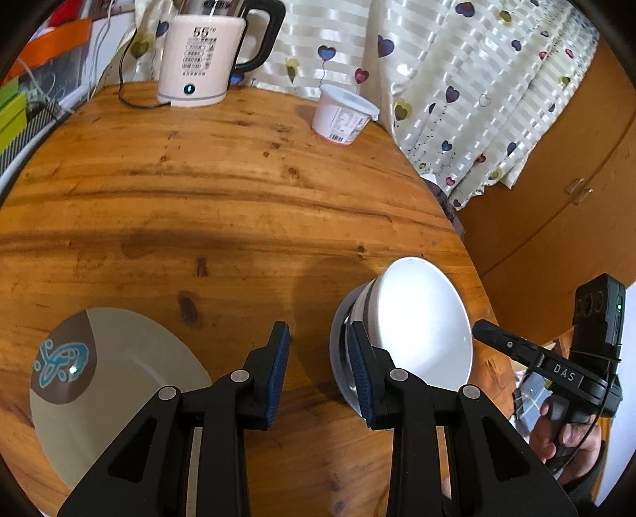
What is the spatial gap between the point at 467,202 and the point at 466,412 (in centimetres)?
114.2

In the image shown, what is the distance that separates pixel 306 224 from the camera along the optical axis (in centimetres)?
26.8

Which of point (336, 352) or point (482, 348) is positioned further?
point (482, 348)

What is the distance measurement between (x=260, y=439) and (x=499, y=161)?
3.490ft

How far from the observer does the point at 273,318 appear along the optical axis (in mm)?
197

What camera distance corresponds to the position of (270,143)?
0.332 metres

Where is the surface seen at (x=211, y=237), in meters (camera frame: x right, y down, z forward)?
(-0.098, -0.027, 0.213)

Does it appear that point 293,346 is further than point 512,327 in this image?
No

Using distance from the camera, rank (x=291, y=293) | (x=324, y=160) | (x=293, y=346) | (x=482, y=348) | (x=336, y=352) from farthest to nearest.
(x=324, y=160)
(x=482, y=348)
(x=291, y=293)
(x=293, y=346)
(x=336, y=352)

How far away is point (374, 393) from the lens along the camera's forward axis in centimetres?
7.2

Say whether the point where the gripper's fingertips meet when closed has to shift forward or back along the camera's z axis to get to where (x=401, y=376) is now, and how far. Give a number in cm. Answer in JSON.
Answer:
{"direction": "back", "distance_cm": 5.4}

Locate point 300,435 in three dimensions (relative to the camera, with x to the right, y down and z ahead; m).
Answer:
(-0.012, 0.127, 0.152)

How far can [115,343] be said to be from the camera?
110 mm

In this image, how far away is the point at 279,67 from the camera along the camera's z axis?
433 millimetres

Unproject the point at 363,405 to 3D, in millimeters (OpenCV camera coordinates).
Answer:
(17, 50, 77)

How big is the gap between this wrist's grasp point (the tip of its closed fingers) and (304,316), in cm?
7.9

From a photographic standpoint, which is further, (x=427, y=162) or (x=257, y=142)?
(x=427, y=162)

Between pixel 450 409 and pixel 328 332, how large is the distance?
15.1 cm

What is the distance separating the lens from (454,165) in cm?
81.9

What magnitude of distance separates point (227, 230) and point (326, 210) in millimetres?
125

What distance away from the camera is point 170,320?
16.0 cm

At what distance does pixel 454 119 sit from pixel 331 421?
0.970m

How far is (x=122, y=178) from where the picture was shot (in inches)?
7.87

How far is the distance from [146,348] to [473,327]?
0.816 ft

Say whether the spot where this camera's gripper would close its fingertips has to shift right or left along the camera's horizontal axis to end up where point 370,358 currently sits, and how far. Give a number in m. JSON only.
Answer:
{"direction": "right", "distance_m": 0.021}

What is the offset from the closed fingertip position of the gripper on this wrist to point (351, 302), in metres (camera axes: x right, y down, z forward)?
(0.027, -0.008, 0.050)

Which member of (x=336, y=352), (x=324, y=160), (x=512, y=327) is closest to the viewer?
(x=336, y=352)
